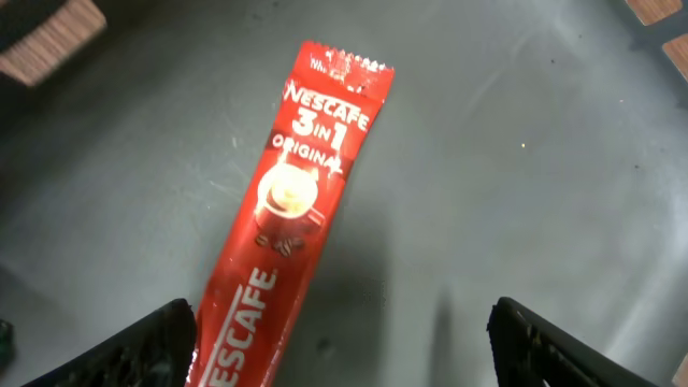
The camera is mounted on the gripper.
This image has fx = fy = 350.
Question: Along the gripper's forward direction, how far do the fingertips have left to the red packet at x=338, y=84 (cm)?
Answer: about 6.0 cm

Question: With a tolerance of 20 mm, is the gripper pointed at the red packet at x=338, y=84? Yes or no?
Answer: no

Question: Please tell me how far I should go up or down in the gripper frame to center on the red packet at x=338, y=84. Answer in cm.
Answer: up: 5.2 cm

